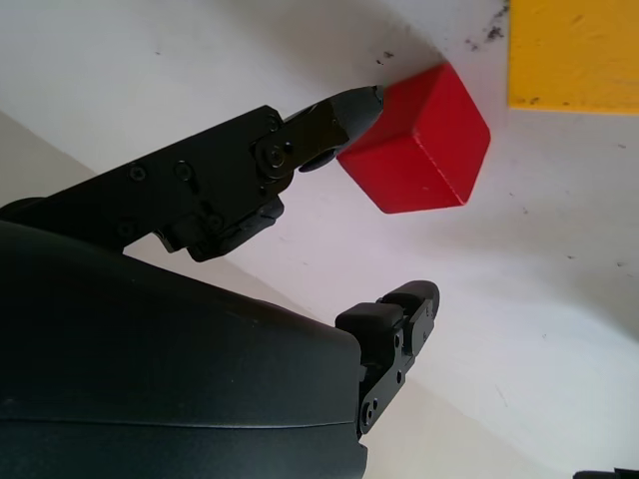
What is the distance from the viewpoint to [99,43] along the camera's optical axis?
29.6cm

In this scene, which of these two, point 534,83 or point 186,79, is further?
point 186,79

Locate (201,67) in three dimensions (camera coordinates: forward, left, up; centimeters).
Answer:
(26.1, 8.5, 11.6)

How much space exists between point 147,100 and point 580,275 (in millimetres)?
358

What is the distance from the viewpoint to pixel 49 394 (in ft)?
0.149

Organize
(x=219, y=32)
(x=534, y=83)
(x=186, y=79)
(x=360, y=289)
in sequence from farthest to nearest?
(x=360, y=289) > (x=186, y=79) > (x=219, y=32) > (x=534, y=83)

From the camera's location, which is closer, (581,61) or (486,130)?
(581,61)

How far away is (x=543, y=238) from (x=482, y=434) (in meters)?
0.702

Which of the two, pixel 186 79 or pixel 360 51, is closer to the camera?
pixel 360 51

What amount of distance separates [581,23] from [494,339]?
34.8cm

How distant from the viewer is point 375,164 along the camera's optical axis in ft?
0.578

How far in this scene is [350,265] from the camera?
1.366 feet

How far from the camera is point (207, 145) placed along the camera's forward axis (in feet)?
0.277

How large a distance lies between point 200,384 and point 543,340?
14.03 inches

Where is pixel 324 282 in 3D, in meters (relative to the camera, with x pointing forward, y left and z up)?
(0.501, 0.004, -0.054)

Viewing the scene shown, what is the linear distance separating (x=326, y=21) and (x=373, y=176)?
78mm

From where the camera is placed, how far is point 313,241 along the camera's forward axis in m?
0.416

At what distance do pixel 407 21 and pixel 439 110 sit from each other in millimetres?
42

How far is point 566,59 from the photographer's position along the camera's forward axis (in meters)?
0.106

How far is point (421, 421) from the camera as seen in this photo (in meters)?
0.785

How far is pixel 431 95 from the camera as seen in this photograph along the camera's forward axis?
162 mm

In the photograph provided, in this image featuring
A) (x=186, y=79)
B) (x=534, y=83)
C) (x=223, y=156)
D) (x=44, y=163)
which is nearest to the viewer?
(x=223, y=156)

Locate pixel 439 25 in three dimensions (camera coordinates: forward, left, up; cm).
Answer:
(16.3, -4.7, 9.0)
